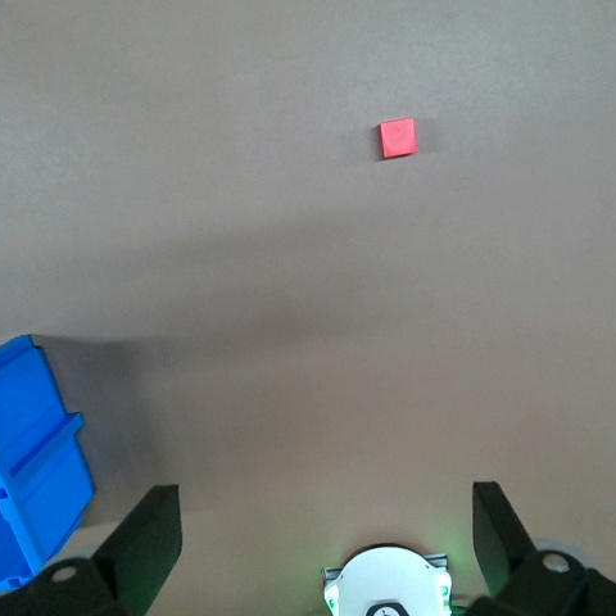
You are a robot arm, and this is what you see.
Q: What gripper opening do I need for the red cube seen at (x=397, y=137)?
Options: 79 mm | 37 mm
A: 37 mm
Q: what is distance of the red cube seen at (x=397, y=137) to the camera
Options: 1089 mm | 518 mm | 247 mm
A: 518 mm
